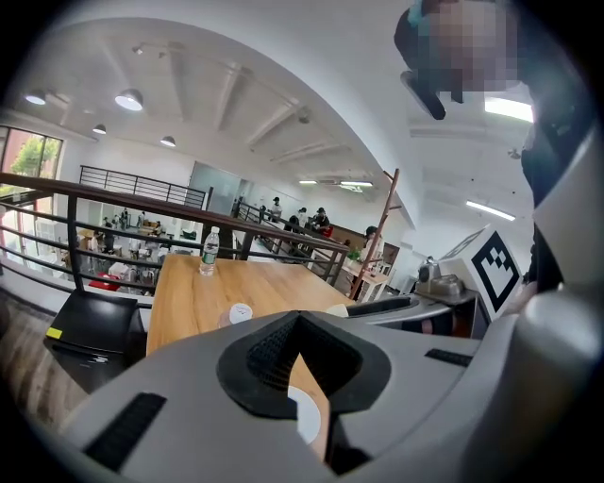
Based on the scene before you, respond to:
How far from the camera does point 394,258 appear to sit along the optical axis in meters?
3.900

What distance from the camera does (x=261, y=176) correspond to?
17.237 ft

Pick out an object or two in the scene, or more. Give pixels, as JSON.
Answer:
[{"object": "water bottle", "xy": [209, 254]}]

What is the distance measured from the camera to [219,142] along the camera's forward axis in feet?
13.069

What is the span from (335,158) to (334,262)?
347.5cm

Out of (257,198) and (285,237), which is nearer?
(285,237)

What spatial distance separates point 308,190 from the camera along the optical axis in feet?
18.611

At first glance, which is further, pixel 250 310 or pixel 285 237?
pixel 285 237

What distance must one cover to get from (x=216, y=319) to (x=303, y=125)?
3922 millimetres

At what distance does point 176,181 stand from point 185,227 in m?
1.659

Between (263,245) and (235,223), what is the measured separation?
8.823ft

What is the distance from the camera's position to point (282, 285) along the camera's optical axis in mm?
745

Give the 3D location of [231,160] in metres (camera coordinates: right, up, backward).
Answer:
(-2.482, 2.976, -4.487)

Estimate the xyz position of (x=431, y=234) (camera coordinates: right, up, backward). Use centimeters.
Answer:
(365.6, 22.4, -313.1)

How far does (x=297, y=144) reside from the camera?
149.70 inches

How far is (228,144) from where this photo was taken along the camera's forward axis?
4.180m

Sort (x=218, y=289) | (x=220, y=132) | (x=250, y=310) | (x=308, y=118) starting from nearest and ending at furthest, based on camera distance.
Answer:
(x=250, y=310)
(x=218, y=289)
(x=308, y=118)
(x=220, y=132)

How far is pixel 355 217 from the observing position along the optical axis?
4805 mm
